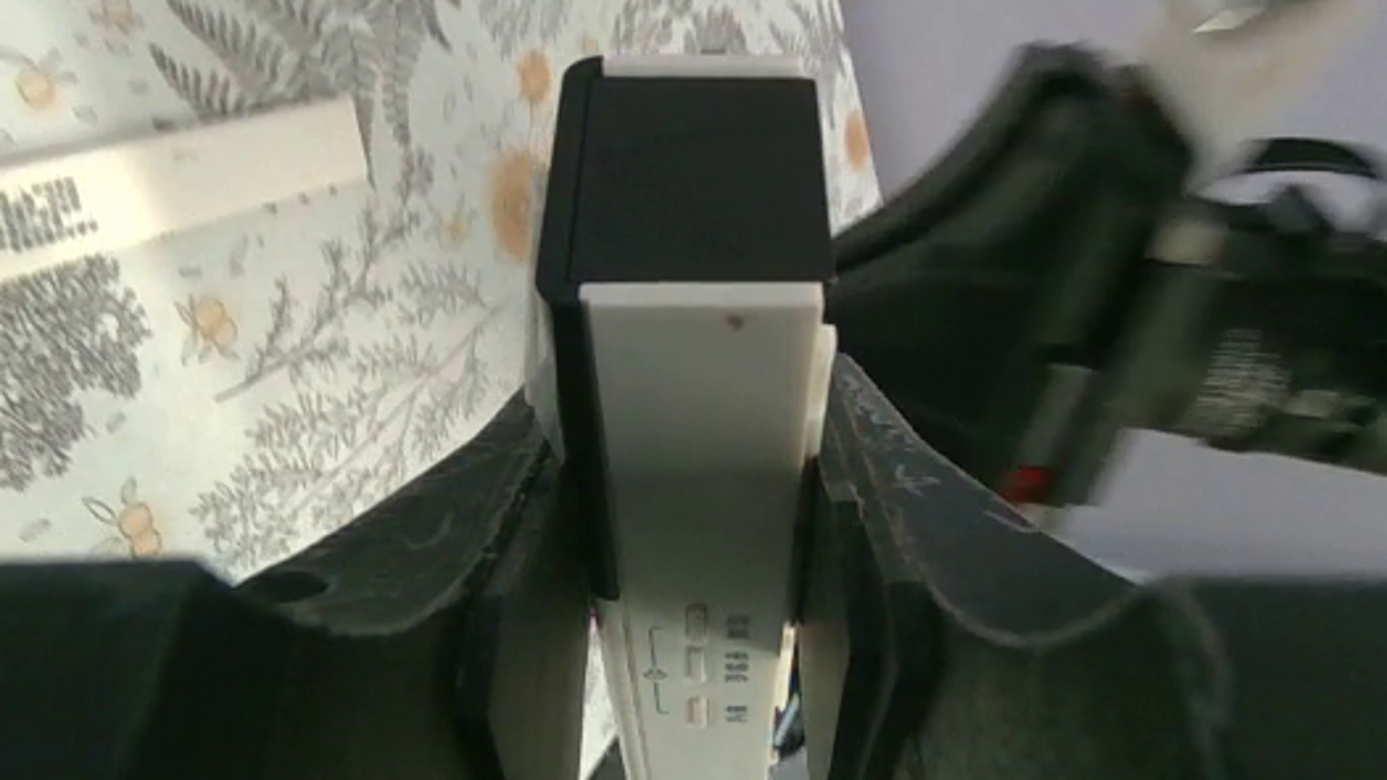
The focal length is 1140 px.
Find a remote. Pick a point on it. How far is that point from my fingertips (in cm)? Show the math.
Where the fingertips would meet: at (711, 373), depth ≈ 14.9 cm
Remote: at (117, 201), depth ≈ 30.7 cm
Forward = object depth - fingertip depth = 30.7 - 14.9 = 15.8 cm
Right of the fingertips ≈ -16.4 cm
Down from the fingertips ≈ -2.7 cm
Distance = √(forward² + right² + down²) = √(15.8² + (-16.4)² + (-2.7)²) = 22.9 cm
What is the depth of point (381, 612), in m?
0.07
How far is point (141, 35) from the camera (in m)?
0.32
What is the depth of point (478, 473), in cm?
9.7
